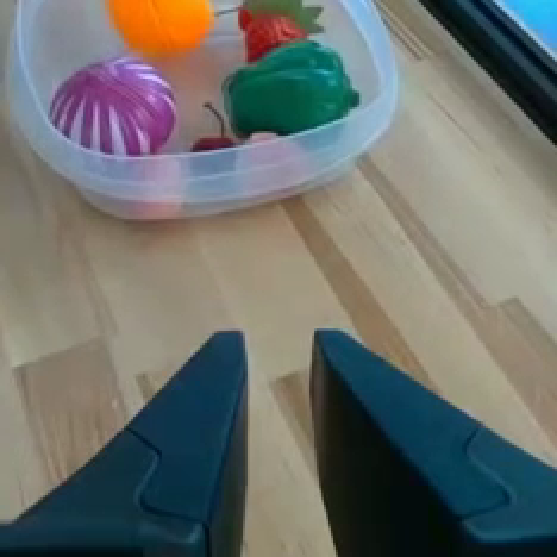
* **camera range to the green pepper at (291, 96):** 34.4 cm
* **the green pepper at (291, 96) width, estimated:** 5.6 cm
